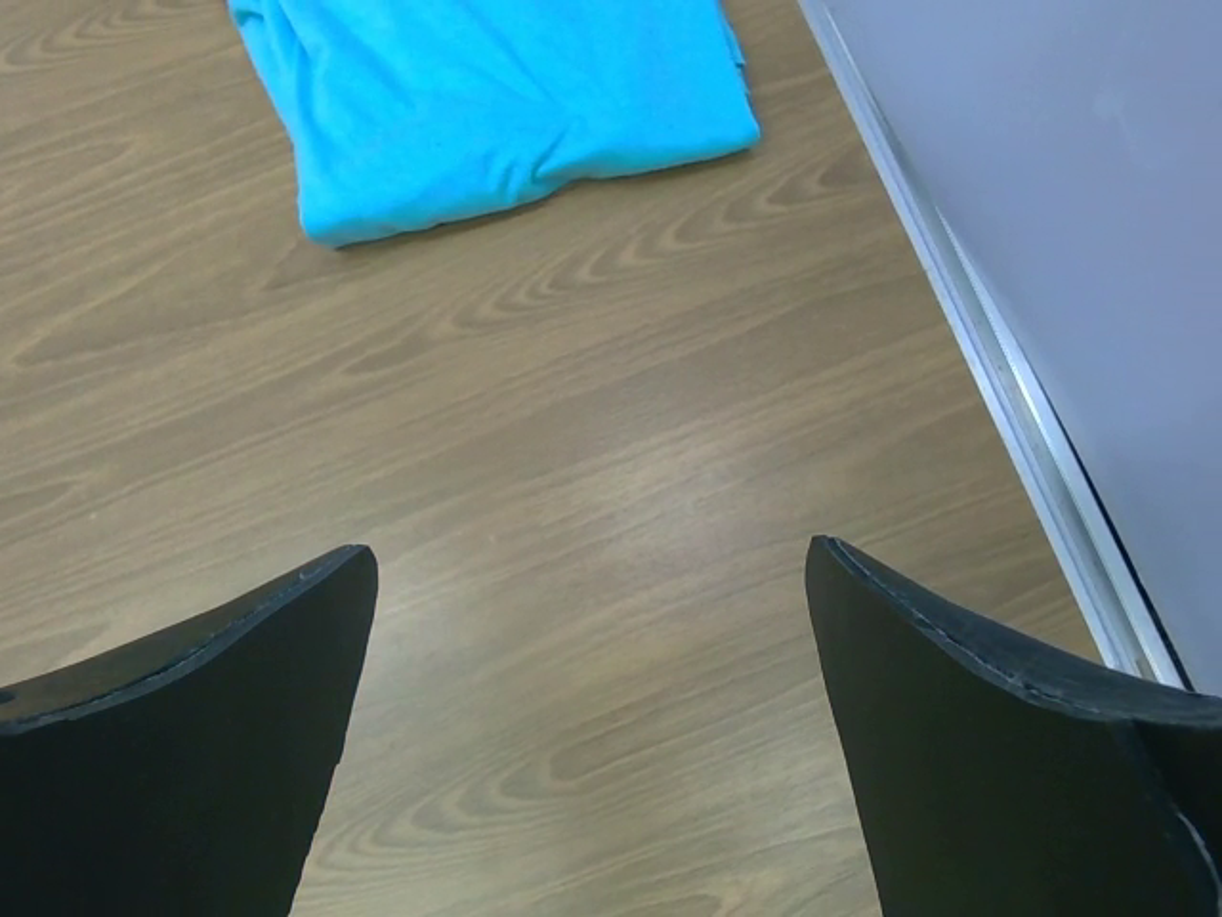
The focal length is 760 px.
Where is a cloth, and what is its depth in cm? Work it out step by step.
Location: (430, 113)
Edges: (283, 123), (755, 123)
Apparent size = 755 - 283 = 472 px
Physical size ~ 23.2 cm
Depth = focal length * physical size / apparent size = 760 * 23.2 / 472 = 37.4 cm
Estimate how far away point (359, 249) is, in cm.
37.9
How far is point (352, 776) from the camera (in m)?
0.334
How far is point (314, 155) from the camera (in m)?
0.355
